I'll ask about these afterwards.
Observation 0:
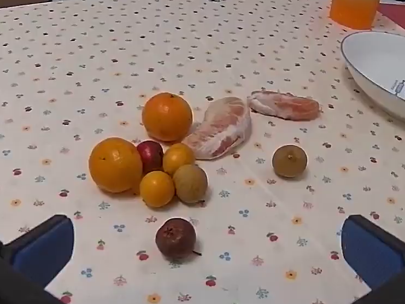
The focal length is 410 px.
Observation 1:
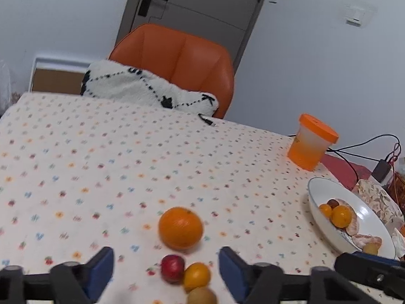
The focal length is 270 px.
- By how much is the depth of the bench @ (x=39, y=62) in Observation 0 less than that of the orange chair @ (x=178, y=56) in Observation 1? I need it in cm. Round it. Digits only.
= 50
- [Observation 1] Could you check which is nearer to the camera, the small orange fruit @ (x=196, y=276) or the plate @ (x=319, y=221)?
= small orange fruit
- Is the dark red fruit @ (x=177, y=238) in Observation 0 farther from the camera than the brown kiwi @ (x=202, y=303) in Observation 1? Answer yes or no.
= yes
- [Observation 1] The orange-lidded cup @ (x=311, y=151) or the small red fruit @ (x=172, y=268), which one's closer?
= small red fruit
